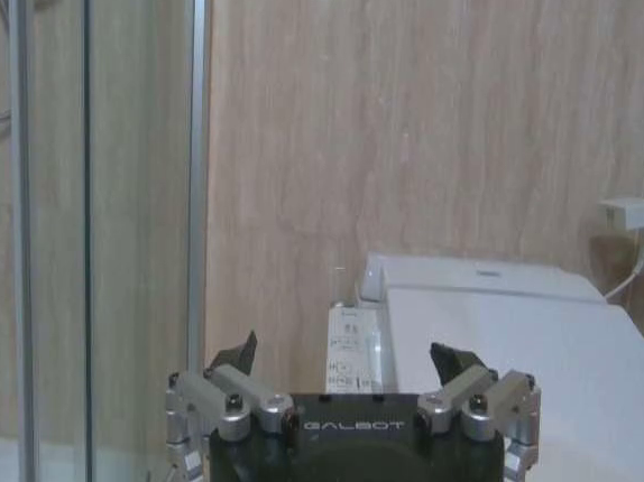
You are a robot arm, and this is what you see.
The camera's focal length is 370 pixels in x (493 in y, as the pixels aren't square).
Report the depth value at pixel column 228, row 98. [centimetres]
85.7 centimetres
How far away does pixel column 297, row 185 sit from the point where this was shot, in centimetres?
86.6 centimetres
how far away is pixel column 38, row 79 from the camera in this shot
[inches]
16.0 inches
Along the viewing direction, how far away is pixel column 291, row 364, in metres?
0.883 metres
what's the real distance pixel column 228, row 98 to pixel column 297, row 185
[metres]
0.223 metres
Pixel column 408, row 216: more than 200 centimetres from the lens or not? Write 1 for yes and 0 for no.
0
